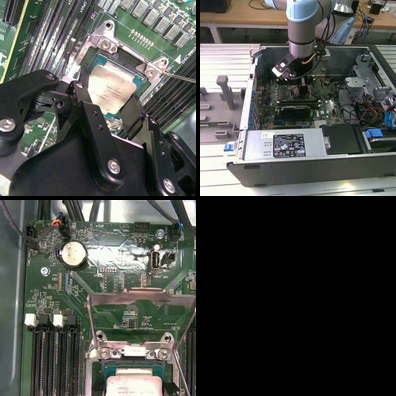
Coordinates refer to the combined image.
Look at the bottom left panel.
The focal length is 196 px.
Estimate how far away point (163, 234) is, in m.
0.17
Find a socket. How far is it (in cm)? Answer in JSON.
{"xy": [132, 363], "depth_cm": 15.7}
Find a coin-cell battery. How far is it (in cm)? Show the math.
Pixel: (73, 254)
Endpoints: (60, 262), (86, 249)
Apparent size = √((86 − 60)² + (262 − 249)²) = 29 px
True size ≈ 2.4 cm
Depth = focal length × true size ÷ apparent size = 196 × 2.4 ÷ 29 = 16.2 cm
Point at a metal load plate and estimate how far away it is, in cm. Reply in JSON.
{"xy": [114, 296], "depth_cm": 16.2}
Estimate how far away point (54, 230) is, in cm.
16.4
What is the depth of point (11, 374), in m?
0.15
